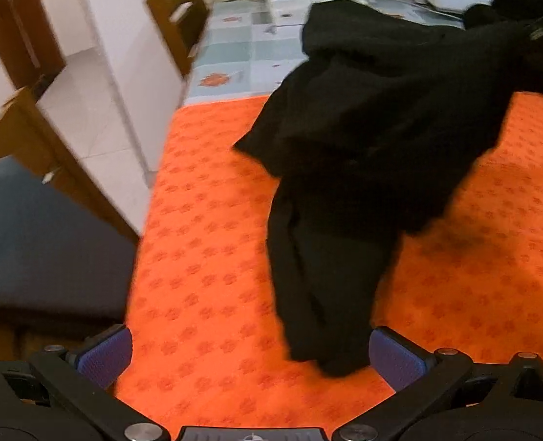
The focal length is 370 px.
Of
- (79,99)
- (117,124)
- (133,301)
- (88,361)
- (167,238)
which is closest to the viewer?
(88,361)

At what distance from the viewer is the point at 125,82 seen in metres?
1.149

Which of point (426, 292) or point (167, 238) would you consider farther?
point (167, 238)

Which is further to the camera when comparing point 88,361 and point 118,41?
point 118,41

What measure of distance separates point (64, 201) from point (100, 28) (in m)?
0.995

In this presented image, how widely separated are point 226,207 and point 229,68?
1.026 feet

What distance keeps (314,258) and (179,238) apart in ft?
0.431

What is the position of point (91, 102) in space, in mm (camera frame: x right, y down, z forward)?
(-1237, -833, 2220)

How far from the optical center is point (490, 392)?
0.065 metres

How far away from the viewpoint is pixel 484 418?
5.5 centimetres

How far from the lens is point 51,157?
1.298 feet

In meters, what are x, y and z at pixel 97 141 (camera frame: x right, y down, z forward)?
(-0.978, -0.459, 1.868)

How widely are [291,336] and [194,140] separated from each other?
27.2 centimetres

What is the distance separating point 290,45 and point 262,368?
1.813 ft

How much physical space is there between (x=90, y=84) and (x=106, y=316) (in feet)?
8.911

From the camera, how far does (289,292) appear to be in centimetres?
25.0

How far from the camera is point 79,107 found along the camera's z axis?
2215mm

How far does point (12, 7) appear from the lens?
2247mm

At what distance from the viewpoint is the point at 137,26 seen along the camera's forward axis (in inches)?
39.46

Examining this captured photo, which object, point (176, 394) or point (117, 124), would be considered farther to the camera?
point (117, 124)

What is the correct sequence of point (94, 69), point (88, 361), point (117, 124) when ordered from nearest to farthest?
point (88, 361) < point (117, 124) < point (94, 69)

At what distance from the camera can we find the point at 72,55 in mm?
2983

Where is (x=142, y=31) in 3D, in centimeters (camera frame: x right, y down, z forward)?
(-40.6, -61.9, 101.7)
